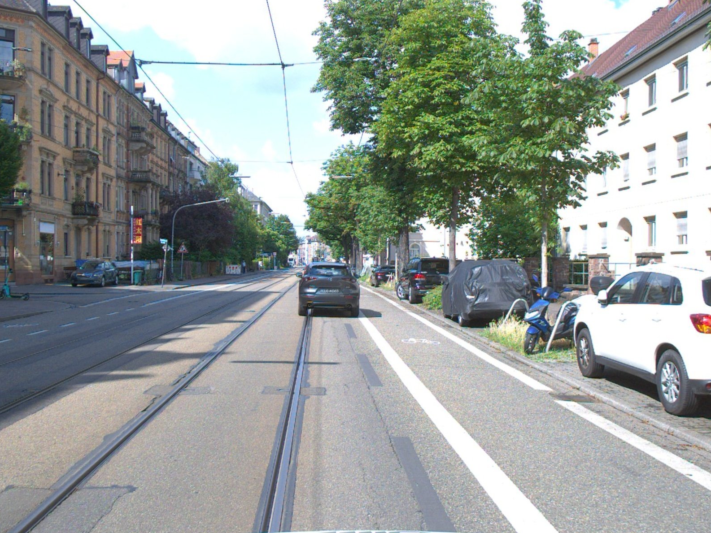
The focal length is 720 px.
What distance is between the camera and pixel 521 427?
23.4 feet

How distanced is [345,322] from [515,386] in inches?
365

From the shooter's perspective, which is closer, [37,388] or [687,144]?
[37,388]

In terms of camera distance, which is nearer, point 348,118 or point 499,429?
point 499,429

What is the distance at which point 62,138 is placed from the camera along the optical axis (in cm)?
4845

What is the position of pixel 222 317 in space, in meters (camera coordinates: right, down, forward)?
(-3.61, 1.32, 19.53)

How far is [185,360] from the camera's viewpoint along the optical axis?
37.6 ft

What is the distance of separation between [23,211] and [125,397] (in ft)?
125

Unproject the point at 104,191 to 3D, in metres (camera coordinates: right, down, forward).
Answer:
(-20.39, -5.80, 58.20)

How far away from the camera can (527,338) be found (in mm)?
13834

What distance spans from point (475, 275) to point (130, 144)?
53358 mm

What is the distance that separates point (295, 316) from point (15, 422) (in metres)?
13.9

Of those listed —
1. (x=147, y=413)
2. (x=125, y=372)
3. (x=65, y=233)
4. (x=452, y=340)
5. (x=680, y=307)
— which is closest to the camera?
(x=147, y=413)

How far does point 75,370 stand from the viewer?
10198 millimetres

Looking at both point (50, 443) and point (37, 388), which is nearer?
point (50, 443)

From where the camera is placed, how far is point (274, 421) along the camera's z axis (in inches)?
279

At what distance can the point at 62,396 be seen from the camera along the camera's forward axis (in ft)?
26.9

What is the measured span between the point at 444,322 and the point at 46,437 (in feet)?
48.4

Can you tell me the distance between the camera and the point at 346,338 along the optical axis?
1492cm

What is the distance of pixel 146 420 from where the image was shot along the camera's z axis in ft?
23.1

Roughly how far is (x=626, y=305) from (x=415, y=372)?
300cm

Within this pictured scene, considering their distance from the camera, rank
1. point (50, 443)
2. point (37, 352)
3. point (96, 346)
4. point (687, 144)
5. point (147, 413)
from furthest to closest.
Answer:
point (687, 144)
point (96, 346)
point (37, 352)
point (147, 413)
point (50, 443)

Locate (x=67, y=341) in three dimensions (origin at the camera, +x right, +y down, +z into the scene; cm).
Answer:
(-553, 138, 1378)
